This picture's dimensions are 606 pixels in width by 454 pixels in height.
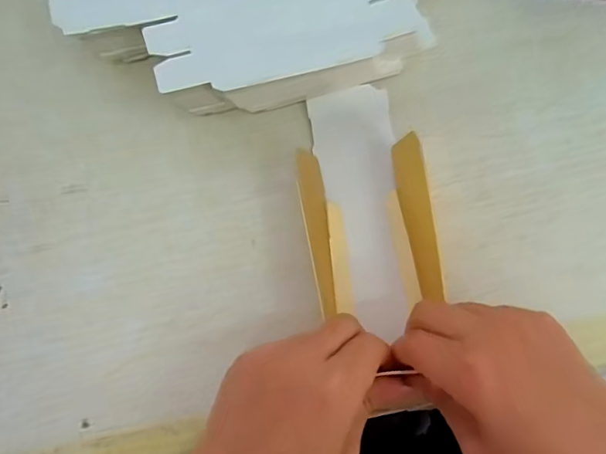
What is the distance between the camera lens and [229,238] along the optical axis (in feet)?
0.954

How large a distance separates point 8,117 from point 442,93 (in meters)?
0.286

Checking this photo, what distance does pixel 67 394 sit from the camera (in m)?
0.274

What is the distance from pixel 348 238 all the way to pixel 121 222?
139mm

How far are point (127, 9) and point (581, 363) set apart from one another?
12.45 inches

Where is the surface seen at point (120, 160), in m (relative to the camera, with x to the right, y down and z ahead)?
(-0.116, -0.042, 0.314)

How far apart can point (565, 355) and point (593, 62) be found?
0.670ft

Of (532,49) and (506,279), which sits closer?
(506,279)

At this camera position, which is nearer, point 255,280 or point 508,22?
point 255,280

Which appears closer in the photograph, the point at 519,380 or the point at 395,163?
the point at 519,380

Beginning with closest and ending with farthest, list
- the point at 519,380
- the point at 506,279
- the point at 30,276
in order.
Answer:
the point at 519,380 → the point at 506,279 → the point at 30,276

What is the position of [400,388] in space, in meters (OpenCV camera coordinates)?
(0.048, 0.080, 0.235)

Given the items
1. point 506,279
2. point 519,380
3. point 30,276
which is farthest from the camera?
point 30,276

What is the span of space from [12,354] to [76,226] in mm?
79

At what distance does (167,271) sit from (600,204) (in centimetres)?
26.1

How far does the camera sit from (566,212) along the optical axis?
27.9 cm

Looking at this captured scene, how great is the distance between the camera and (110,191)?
30.7 centimetres

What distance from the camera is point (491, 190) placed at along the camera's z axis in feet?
0.947

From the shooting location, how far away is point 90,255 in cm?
29.6

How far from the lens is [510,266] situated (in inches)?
10.70

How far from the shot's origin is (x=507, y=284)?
269 mm

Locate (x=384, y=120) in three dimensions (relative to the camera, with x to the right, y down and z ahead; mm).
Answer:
(52, -68, 305)

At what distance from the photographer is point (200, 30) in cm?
29.6
